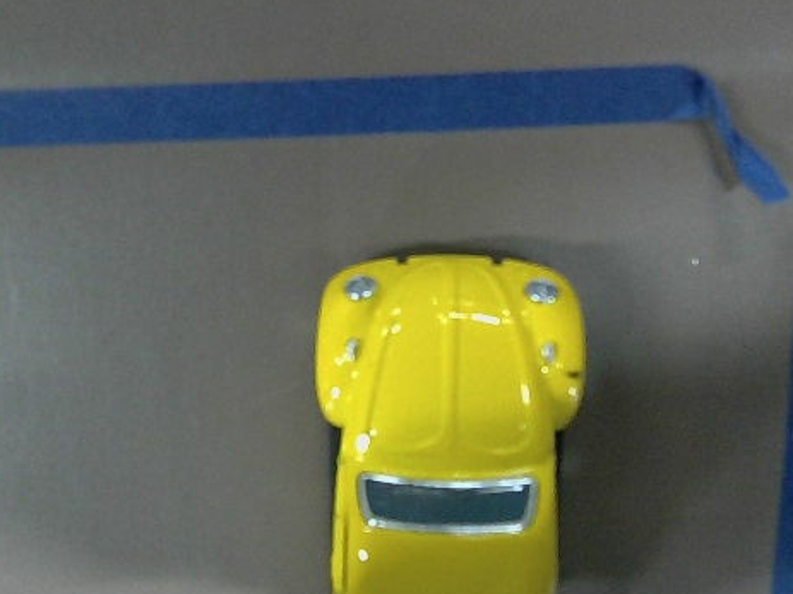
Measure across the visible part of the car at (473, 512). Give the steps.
Physical size ≈ 3.9 cm
Endpoints: (334, 512), (557, 512)
Size in pixels = 557 - 334 = 223 px
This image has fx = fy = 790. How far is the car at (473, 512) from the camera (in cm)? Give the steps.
Depth = focal length × physical size / size in pixels = 790 × 3.9 / 223 = 13.8 cm
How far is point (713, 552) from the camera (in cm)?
17.2
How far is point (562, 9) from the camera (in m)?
0.144
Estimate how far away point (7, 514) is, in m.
0.169
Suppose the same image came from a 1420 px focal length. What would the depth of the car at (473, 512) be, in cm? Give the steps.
Depth = focal length × physical size / size in pixels = 1420 × 3.9 / 223 = 24.8 cm
